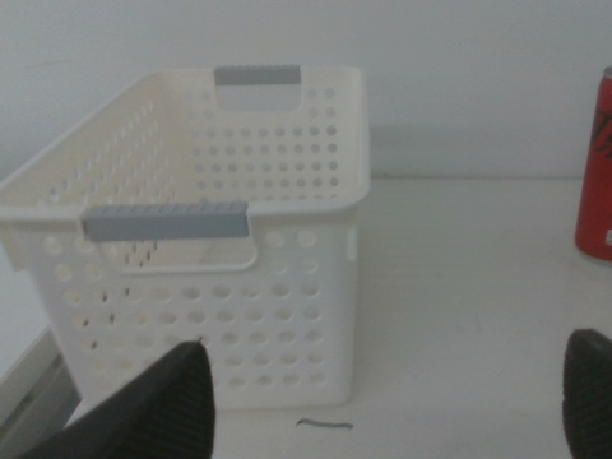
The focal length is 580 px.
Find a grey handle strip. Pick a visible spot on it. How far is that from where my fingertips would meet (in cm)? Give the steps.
Where the fingertips would meet: at (394, 371), depth ≈ 11.9 cm
Grey handle strip: at (207, 221), depth ≈ 26.3 cm
Forward = object depth - fingertip depth = 26.3 - 11.9 = 14.4 cm
Right of the fingertips ≈ -8.0 cm
Down from the fingertips ≈ -3.4 cm
Total distance = √(forward² + right² + down²) = √(14.4² + (-8.0)² + (-3.4)²) = 16.8 cm
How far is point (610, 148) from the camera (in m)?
0.41
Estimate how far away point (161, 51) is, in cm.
58.4
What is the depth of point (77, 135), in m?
0.36
